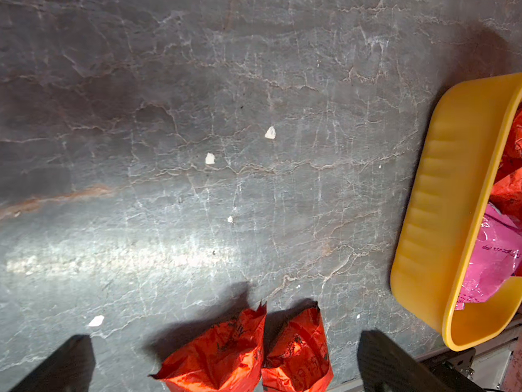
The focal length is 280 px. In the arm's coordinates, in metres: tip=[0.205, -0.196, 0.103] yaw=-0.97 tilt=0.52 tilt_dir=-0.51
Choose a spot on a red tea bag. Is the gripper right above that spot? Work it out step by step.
Red tea bag: at (297, 368)
Spot straight below the gripper: (158, 238)
Gap right in the picture: about 0.089 m
Gap up in the picture: about -0.102 m
Picture right, in the arm's axes = (cos(yaw), sin(yaw)) = (cos(-0.97), sin(-0.97)) = (0.565, -0.825)
Picture up, in the arm's axes = (-sin(yaw), cos(yaw)) = (0.825, 0.565)
Move = gap right * picture right + gap up * picture up = 0.089 * (0.565, -0.825) + (-0.102) * (0.825, 0.565) = (-0.034, -0.131) m
Target = tip + move = (0.205, -0.196) + (-0.034, -0.131) = (0.171, -0.327) m
Length of the move = sqrt((-0.034)^2 + (-0.131)^2) = 0.135 m
Lined up (within 0.02 m)? 0.135 >= 0.02, so no
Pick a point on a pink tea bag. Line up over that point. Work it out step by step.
Pink tea bag: at (502, 245)
Spot straight below the gripper: (158, 238)
Gap right in the picture: about 0.260 m
Gap up in the picture: about -0.028 m
Picture right, in the arm's axes = (cos(yaw), sin(yaw)) = (cos(-0.97), sin(-0.97)) = (0.565, -0.825)
Picture up, in the arm's axes = (-sin(yaw), cos(yaw)) = (0.825, 0.565)
Move = gap right * picture right + gap up * picture up = 0.260 * (0.565, -0.825) + (-0.028) * (0.825, 0.565) = (0.124, -0.230) m
Target = tip + move = (0.205, -0.196) + (0.124, -0.230) = (0.329, -0.426) m
Length of the move = sqrt(0.124^2 + (-0.230)^2) = 0.261 m
Lined up already (within 0.02 m)? 0.261 >= 0.02, so no
